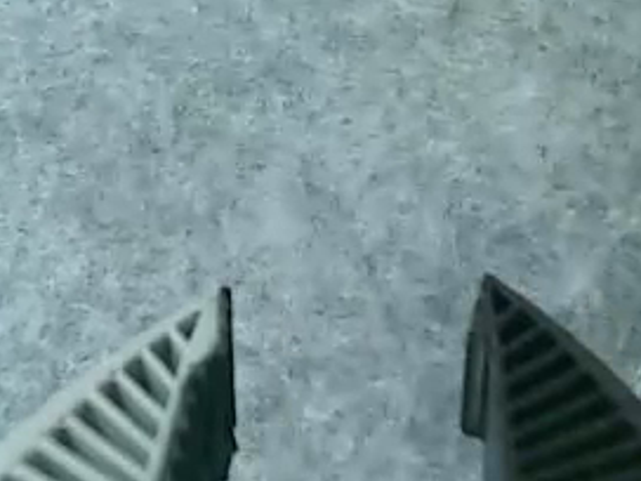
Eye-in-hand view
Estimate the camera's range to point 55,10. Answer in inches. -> 9.4 inches
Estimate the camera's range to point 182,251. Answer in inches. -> 8.9 inches
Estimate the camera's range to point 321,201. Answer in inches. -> 8.9 inches
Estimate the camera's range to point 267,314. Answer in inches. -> 8.7 inches
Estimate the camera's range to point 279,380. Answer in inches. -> 8.7 inches
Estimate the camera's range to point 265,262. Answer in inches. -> 8.9 inches
